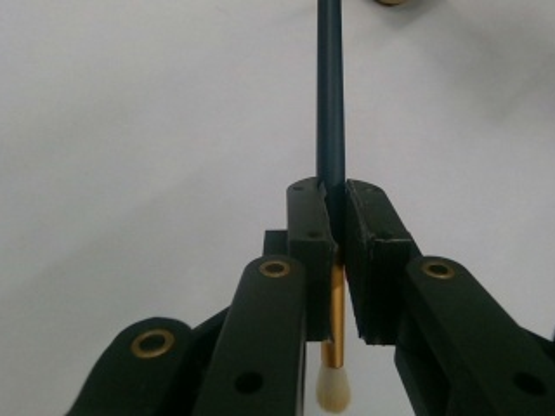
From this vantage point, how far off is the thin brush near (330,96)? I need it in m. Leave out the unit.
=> 0.093
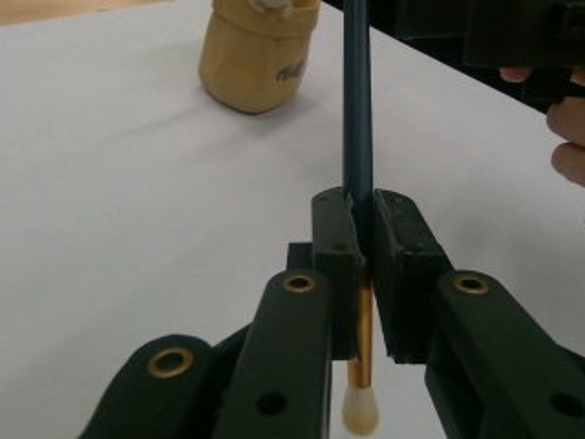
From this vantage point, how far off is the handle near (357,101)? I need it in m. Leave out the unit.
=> 0.090
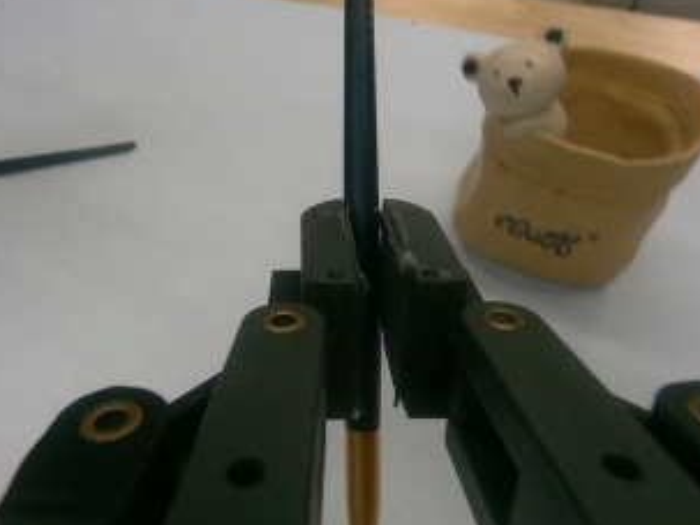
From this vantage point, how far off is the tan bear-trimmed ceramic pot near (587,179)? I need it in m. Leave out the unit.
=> 0.179
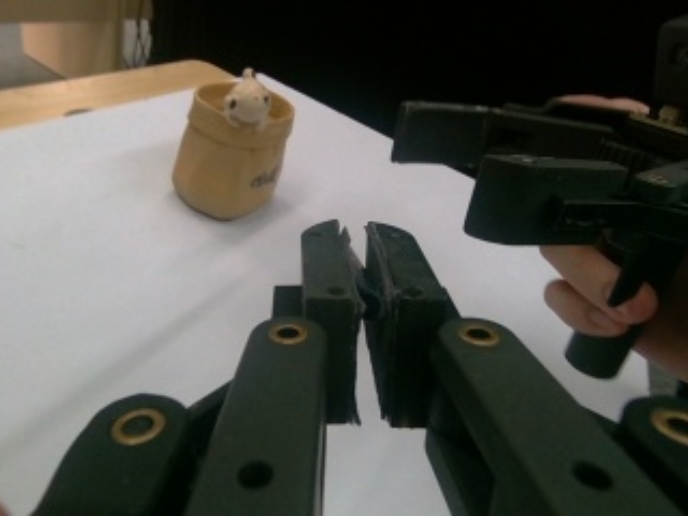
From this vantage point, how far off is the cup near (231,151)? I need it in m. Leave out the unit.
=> 0.309
